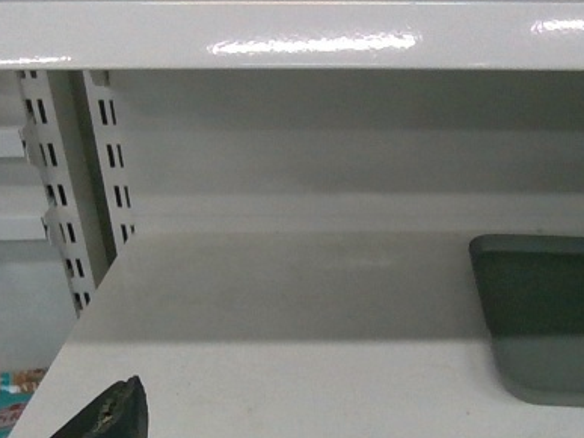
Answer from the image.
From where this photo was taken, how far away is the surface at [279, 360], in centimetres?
49.0 centimetres
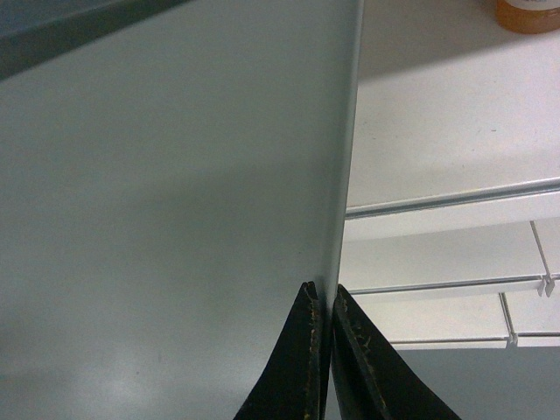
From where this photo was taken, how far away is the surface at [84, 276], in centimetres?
14.3 centimetres
